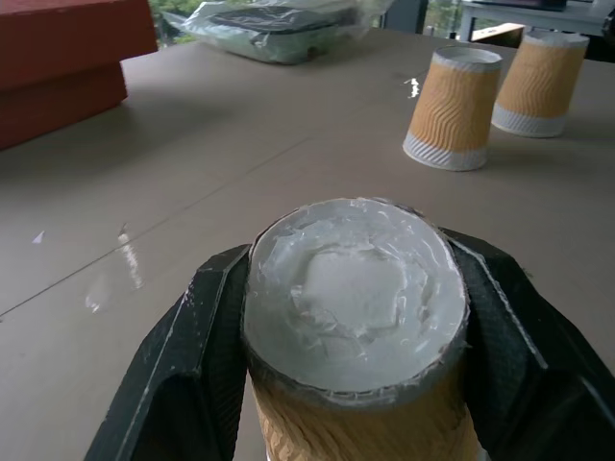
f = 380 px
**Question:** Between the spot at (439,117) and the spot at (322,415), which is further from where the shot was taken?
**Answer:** The spot at (439,117)

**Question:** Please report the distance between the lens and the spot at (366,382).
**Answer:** 0.066 m

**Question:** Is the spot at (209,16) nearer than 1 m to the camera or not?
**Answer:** Yes

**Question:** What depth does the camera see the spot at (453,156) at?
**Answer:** 0.308 m

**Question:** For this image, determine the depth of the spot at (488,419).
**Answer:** 0.065 m

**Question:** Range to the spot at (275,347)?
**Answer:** 0.073 m

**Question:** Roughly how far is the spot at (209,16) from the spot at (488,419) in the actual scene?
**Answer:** 0.636 m

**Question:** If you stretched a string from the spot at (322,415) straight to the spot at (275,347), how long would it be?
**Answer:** 0.015 m

